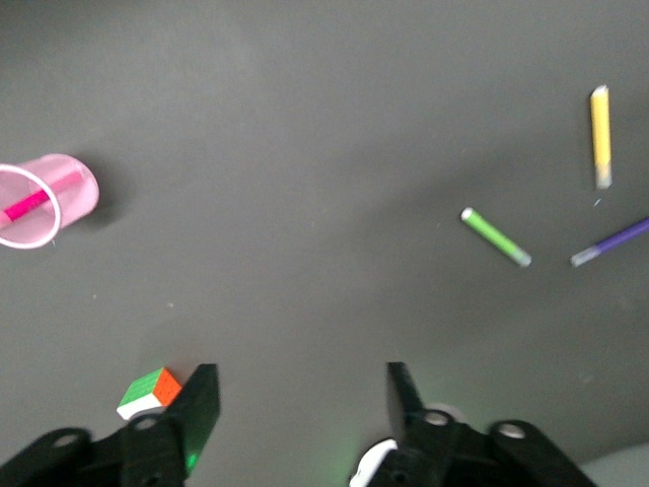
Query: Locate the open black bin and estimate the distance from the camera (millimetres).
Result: Open black bin not visible.
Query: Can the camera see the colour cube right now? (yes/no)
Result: Yes.
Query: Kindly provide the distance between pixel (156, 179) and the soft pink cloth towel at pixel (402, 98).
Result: No soft pink cloth towel in this image.
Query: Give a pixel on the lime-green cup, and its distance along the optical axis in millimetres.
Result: Not visible.
